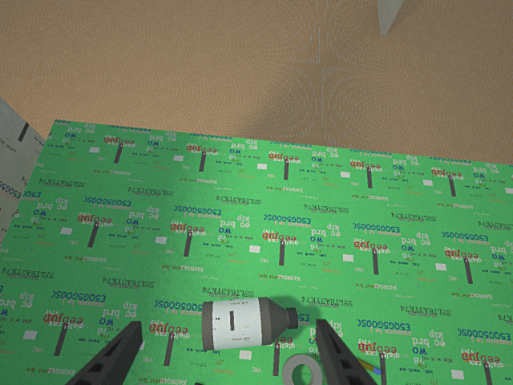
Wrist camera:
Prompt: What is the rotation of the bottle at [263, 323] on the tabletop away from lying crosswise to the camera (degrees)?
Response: 5

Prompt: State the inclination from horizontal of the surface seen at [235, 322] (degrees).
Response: 0

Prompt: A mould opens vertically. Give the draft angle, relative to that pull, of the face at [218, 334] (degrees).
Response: 68

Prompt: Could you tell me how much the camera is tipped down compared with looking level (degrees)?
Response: 66

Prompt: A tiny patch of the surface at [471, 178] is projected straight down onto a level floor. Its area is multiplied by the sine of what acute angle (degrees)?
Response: 90

